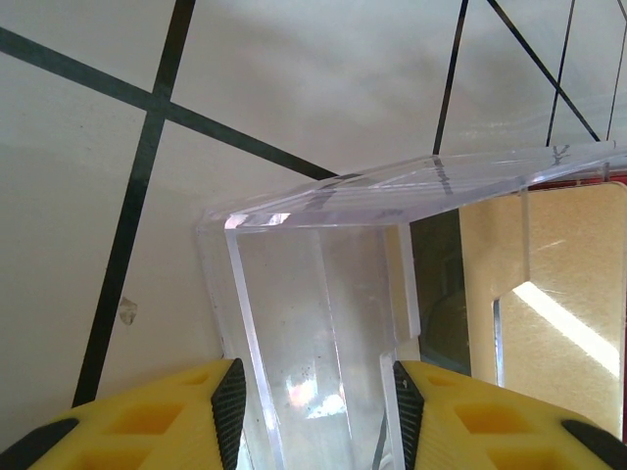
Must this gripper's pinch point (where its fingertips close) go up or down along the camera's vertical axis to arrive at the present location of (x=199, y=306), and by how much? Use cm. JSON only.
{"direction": "up", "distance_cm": 1.8}

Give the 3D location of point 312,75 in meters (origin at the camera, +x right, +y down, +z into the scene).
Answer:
(0.000, -0.045, 0.107)

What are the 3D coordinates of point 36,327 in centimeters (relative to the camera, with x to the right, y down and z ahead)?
(-5.2, 1.7, 7.2)

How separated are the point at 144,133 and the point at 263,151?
29 millimetres

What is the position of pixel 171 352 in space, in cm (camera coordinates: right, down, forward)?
(-3.2, 2.7, 8.9)

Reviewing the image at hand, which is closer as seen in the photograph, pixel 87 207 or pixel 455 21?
pixel 87 207

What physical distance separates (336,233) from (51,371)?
75mm

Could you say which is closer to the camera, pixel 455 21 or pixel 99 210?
pixel 99 210

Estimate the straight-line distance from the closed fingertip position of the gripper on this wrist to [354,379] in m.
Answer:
0.035

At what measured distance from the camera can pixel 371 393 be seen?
0.131 meters

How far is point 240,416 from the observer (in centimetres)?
9.3

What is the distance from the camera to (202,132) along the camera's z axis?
0.292 ft

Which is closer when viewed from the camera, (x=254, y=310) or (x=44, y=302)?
(x=44, y=302)

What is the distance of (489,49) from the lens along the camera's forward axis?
16.5 centimetres

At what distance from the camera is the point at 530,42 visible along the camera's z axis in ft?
0.620

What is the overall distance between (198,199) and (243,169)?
0.014 m

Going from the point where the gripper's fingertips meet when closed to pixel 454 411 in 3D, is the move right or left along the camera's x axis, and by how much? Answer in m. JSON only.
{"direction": "right", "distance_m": 0.023}

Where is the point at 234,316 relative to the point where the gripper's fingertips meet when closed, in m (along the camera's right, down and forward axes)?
(-0.021, -0.014, 0.004)

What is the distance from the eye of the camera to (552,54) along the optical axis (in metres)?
0.206

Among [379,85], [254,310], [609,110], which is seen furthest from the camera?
[609,110]

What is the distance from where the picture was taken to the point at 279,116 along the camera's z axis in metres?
0.102

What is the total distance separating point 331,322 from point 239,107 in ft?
0.216

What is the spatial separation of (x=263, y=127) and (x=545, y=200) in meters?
0.070

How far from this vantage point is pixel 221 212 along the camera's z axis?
0.094m

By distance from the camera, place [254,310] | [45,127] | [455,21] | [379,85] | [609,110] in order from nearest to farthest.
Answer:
[45,127]
[254,310]
[379,85]
[455,21]
[609,110]

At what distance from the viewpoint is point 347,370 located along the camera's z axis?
0.122 meters

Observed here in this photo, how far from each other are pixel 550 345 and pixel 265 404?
0.075 m
